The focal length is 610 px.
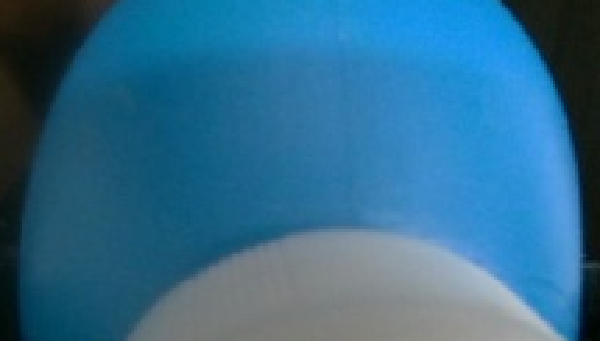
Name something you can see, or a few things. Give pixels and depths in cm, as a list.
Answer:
- blue bottle [305, 124]: 7.3 cm

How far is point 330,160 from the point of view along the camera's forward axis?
73mm

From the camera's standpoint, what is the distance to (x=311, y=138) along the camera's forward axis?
2.87 inches

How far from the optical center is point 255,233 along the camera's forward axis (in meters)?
0.07

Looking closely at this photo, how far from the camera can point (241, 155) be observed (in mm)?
72
